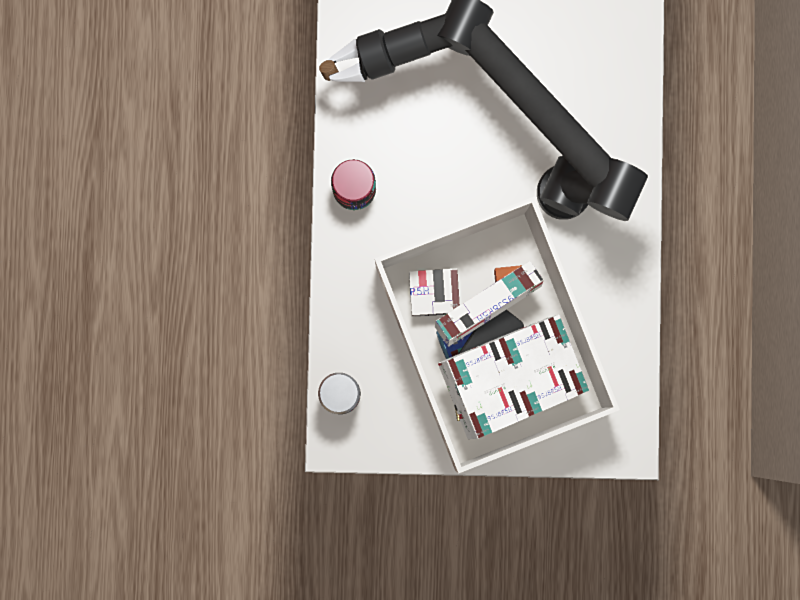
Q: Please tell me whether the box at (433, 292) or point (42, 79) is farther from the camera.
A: point (42, 79)
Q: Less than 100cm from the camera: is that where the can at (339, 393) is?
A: no
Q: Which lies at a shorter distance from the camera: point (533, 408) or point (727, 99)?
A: point (533, 408)
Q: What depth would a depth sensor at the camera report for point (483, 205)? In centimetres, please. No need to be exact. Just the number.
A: 307
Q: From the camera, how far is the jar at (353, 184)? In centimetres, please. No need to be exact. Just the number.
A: 296
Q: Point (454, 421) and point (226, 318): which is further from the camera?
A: point (226, 318)
